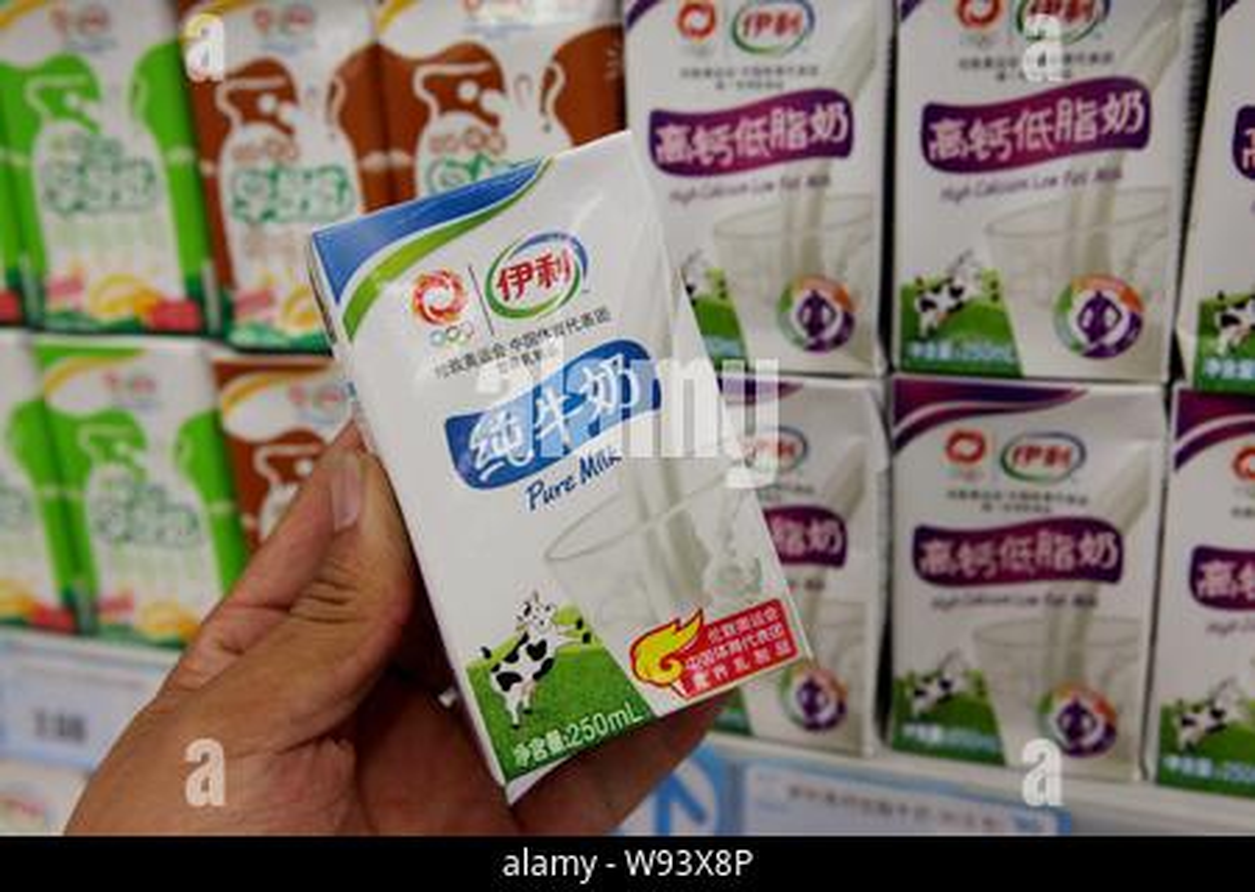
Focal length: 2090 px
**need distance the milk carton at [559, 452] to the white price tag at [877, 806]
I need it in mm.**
175 millimeters

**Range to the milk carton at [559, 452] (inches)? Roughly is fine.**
17 inches

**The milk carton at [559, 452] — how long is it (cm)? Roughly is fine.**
12 centimeters

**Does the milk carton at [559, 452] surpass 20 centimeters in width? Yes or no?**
No

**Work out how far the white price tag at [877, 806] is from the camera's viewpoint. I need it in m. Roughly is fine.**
0.55 meters

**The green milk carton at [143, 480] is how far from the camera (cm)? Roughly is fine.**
62 centimeters

